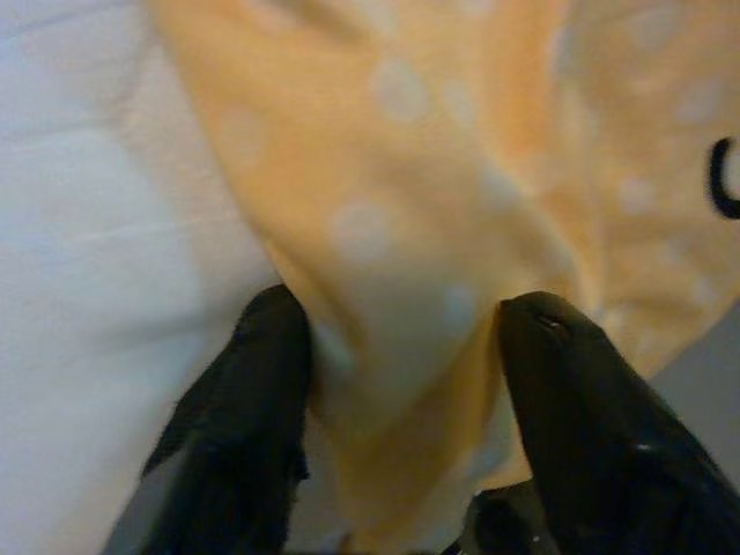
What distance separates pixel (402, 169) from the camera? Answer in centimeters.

7.8 cm

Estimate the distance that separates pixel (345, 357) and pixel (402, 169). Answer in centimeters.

3.5 cm

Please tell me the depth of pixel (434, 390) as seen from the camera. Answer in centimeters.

9.4 cm

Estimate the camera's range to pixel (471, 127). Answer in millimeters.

83 mm

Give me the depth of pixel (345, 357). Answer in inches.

3.4 in

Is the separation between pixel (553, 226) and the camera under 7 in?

yes

